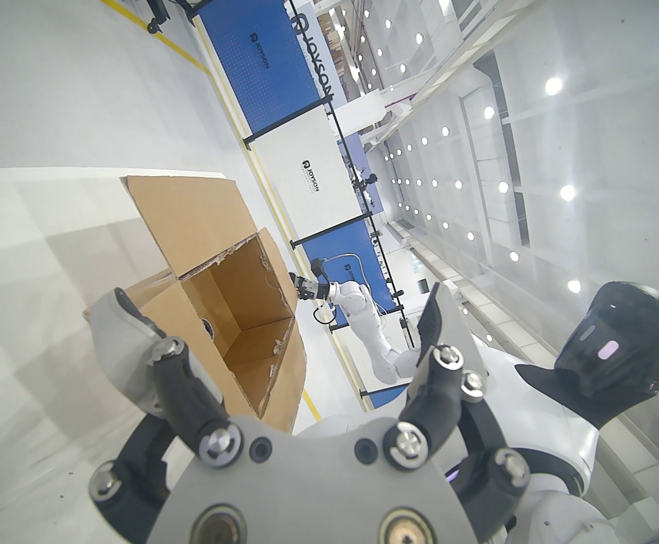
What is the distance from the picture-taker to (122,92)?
1.354 m

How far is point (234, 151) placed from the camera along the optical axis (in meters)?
2.693

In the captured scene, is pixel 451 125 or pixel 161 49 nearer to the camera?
pixel 161 49

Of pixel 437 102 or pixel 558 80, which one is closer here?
pixel 558 80

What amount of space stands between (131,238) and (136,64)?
1.973m

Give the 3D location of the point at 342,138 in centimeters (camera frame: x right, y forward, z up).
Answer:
(32.7, 289.0, 163.6)

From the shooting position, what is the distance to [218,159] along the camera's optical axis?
2.269m

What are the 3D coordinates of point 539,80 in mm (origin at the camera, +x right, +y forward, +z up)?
(3643, 3610, 3179)

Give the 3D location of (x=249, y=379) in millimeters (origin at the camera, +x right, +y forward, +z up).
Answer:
(-117, 442, -185)

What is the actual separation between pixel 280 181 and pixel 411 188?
219.27 inches

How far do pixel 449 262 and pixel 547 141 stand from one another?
154.30 inches

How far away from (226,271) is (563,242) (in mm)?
5890

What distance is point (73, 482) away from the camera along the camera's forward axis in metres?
0.233

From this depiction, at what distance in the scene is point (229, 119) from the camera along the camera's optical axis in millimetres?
2831

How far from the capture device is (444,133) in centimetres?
596.4

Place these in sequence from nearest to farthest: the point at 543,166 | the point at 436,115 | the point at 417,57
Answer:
1. the point at 543,166
2. the point at 417,57
3. the point at 436,115

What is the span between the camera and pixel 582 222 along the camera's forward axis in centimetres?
374.9

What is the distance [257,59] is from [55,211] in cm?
336.0

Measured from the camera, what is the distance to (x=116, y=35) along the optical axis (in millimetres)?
1411

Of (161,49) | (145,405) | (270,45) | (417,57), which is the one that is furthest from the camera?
(417,57)

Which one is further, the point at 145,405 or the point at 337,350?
the point at 337,350

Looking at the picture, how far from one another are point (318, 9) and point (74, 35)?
4.695 m

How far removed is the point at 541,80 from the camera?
358.5 centimetres
